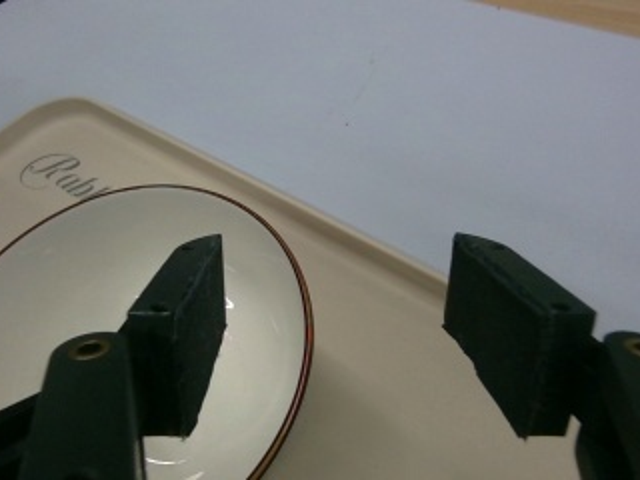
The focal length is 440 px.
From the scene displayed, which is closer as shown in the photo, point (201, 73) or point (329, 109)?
point (329, 109)

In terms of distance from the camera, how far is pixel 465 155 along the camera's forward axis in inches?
9.25

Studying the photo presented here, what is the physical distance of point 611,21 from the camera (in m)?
0.315

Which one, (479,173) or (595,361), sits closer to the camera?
(595,361)

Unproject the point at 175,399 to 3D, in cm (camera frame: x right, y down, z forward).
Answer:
(-2.4, 2.6, 7.1)

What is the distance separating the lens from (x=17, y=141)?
0.268 meters

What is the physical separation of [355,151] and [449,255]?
0.081m

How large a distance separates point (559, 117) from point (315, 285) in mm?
169

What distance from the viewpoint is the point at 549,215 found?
8.26 inches

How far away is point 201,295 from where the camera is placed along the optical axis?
0.270 feet

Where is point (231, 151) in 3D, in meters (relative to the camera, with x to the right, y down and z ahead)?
(-0.052, -0.052, 0.251)

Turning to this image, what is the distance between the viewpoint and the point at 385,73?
11.04 inches

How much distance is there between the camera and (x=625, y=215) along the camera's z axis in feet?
0.678

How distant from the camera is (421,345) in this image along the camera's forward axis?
177 mm

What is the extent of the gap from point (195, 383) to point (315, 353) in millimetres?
104

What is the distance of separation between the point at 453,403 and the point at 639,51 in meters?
0.253

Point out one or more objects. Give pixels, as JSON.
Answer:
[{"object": "bowl", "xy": [107, 321]}]

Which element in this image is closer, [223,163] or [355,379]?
[355,379]
